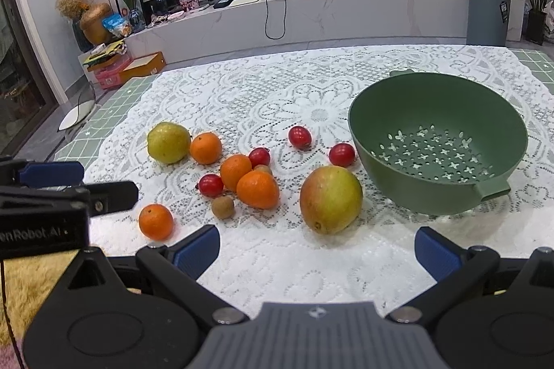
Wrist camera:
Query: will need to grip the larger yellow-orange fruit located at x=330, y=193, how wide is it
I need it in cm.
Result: 6.1 centimeters
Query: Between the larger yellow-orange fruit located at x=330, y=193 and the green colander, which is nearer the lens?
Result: the larger yellow-orange fruit
